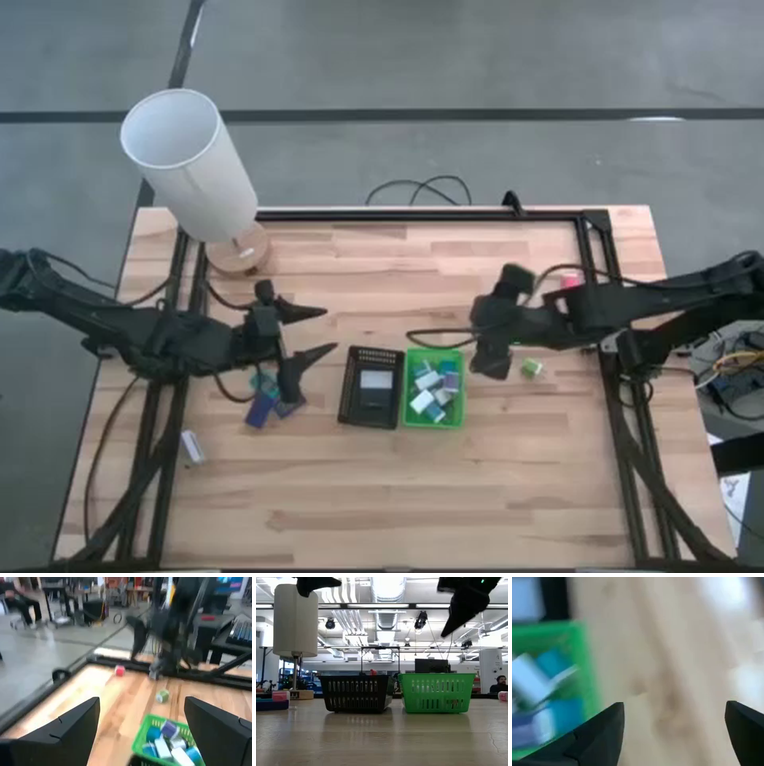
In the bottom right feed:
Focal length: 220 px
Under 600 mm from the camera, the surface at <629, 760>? yes
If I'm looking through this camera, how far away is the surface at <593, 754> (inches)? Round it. Depth: 3 in.
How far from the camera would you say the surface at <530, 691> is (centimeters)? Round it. The camera is 22 cm from the surface at <530, 691>.
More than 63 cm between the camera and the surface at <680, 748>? no
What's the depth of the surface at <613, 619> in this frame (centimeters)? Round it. I'd estimate 30 cm.
